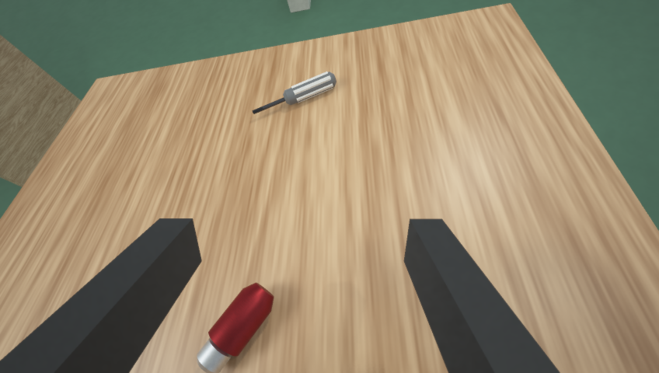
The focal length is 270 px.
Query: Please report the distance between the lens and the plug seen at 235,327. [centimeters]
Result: 15 centimeters.
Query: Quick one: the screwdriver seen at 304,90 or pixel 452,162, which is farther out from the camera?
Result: the screwdriver seen at 304,90
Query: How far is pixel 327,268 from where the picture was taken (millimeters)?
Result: Close to 176 millimeters.
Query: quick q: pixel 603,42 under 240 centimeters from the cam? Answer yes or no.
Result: yes
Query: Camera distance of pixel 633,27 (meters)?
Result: It's about 1.21 meters away.
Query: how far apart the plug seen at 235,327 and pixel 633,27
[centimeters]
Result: Close to 191 centimeters.
